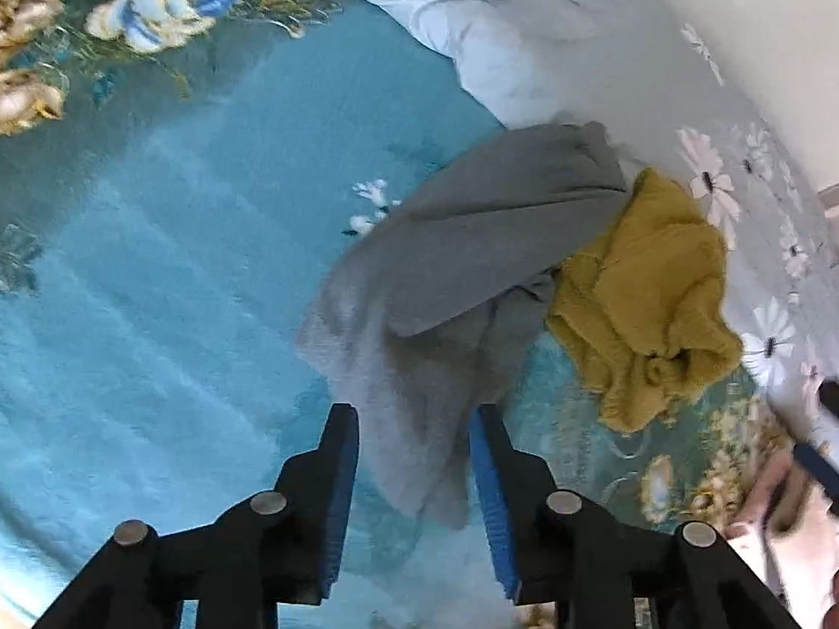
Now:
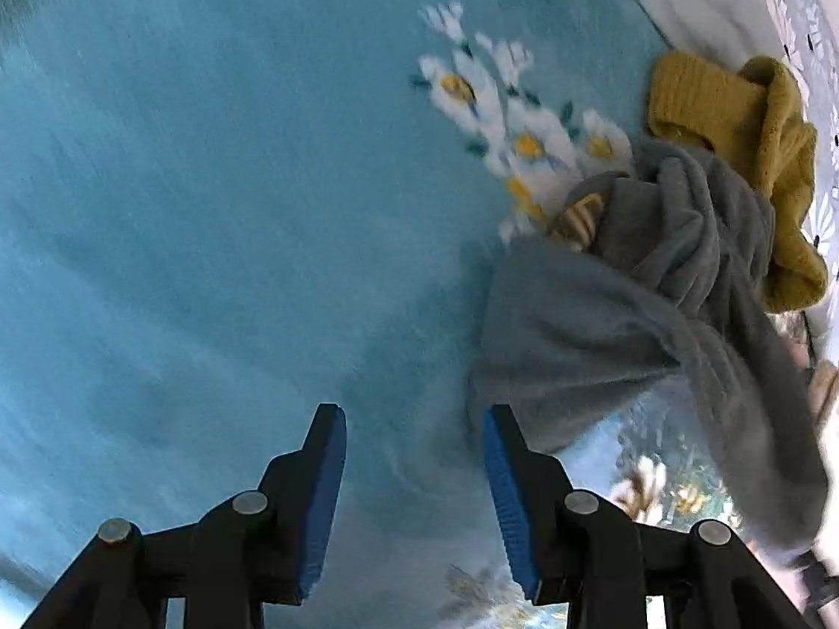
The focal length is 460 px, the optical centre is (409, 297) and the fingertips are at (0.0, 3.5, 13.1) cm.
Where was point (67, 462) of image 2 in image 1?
[80, 434]
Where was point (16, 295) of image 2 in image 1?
[78, 317]
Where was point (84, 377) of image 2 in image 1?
[110, 380]
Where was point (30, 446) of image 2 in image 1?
[58, 416]
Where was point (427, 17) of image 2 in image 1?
[358, 189]
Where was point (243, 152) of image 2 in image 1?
[233, 265]
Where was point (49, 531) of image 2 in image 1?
[50, 482]
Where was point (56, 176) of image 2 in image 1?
[117, 254]
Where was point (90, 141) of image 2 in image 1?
[141, 240]
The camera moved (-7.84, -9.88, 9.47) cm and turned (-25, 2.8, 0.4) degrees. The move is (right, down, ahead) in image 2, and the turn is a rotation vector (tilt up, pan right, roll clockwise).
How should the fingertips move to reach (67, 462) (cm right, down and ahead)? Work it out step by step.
Match in image 1: (80, 434)
Lens distortion: large, but it mostly cancels out here
With the camera's turn undone = (80, 434) rotated by (25, -2.8, -0.4) degrees = (57, 232)
Shift in y = 232 - 462 = -230 px
Pixels from centre = 232 - 297 = -65 px
Depth = (focal length * move down - pixels from centre * move ahead) / shift = (460 * (-9.88) - (-65) * 9.47) / (-230) = (-4544.8 - (-615.55)) / (-230) = -3929.25 / (-230) = 17.1 cm
Right of the camera: about -17.1 cm
Down from the camera: about 8.2 cm
From the fingertips = (right, down, depth) - fingertips = (-17.1, 8.2, 17.1) - (0.0, 3.5, 13.1) = (-17.1, 4.7, 4.0) cm
Between the fingers? no
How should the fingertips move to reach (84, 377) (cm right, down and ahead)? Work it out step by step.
Match in image 1: (110, 380)
Lens distortion: large, but it mostly cancels out here
With the camera's turn undone = (110, 380) rotated by (25, -2.8, -0.4) degrees = (71, 177)
Shift in y = 177 - 377 = -200 px
Pixels from centre = 177 - 297 = -120 px
Depth = (focal length * move down - pixels from centre * move ahead) / shift = (460 * (-9.88) - (-120) * 9.47) / (-200) = (-4544.8 - (-1136.4)) / (-200) = -3408.4 / (-200) = 17.0 cm
Right of the camera: about -14.9 cm
Down from the camera: about 3.7 cm
From the fingertips = (right, down, depth) - fingertips = (-14.9, 3.7, 17.0) - (0.0, 3.5, 13.1) = (-14.9, 0.2, 3.9) cm
Between the fingers? no
